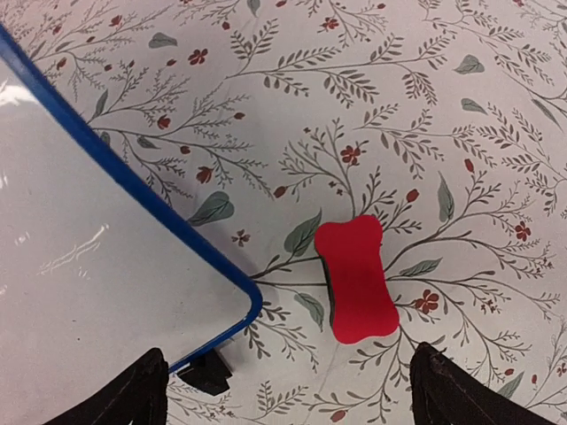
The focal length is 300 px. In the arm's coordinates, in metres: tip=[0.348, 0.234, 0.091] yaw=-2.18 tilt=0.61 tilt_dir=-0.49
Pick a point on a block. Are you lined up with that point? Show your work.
Block: at (356, 279)
Spot straight below the gripper: (299, 319)
Error right in the image: about 0.032 m
Error up in the image: about 0.025 m
Image right, in the arm's axes = (cos(yaw), sin(yaw)) = (cos(-2.18), sin(-2.18)) = (-0.572, -0.820)
Image up, in the arm's axes = (-sin(yaw), cos(yaw)) = (0.820, -0.572)
Move = error right * image right + error up * image up = 0.032 * (-0.572, -0.820) + 0.025 * (0.820, -0.572) = (0.002, -0.041) m
New position = tip + move = (0.348, 0.234) + (0.002, -0.041) = (0.350, 0.193) m
Distance to move = sqrt(0.002^2 + (-0.041)^2) = 0.041 m
Lined up (within 0.02 m)? 0.041 >= 0.02, so no
